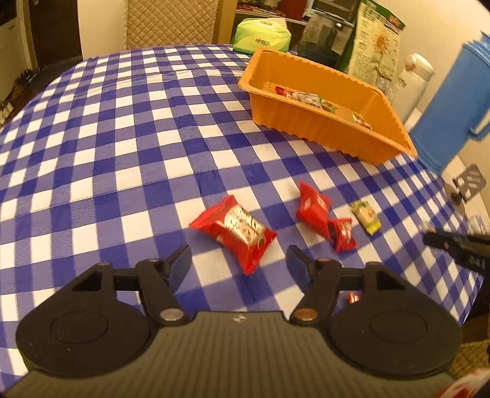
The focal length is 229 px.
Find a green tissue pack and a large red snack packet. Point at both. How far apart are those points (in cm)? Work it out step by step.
Green tissue pack: at (262, 35), depth ≈ 44.5 cm
Large red snack packet: at (234, 233), depth ≈ 17.7 cm
Difference in the image plane ≈ 40.9 cm
Depth difference = 44.5 − 17.7 = 26.8 cm
Straight-line distance = √(difference in the image plane² + depth difference²) = √(40.9² + 26.8²) = 48.9 cm
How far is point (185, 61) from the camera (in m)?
0.416
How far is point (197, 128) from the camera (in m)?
0.285
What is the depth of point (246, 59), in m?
0.470
